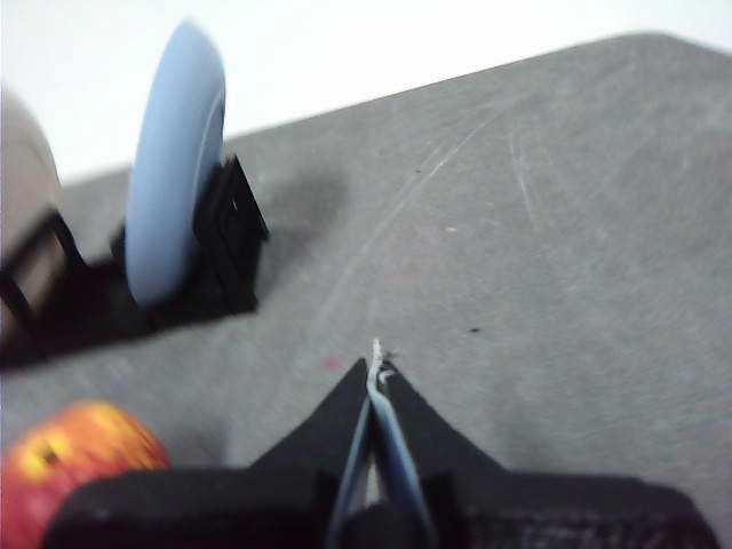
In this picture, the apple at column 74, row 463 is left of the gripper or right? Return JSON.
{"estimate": "left"}

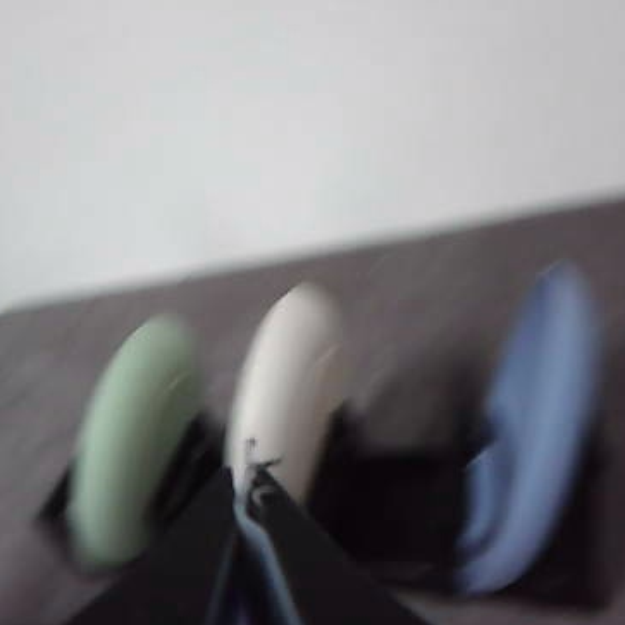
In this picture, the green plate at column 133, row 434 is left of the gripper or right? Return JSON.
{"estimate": "left"}

